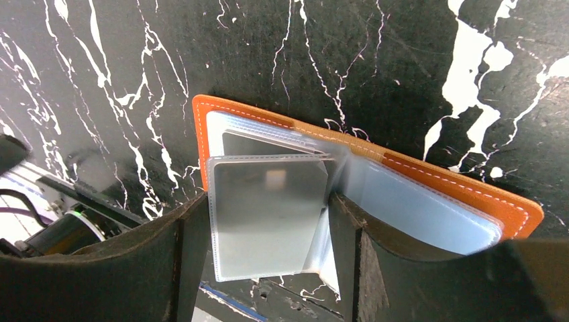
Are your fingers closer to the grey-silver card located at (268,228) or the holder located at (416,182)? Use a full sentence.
From the fingertips, the nearer of the grey-silver card located at (268,228) and the holder located at (416,182) is the grey-silver card.
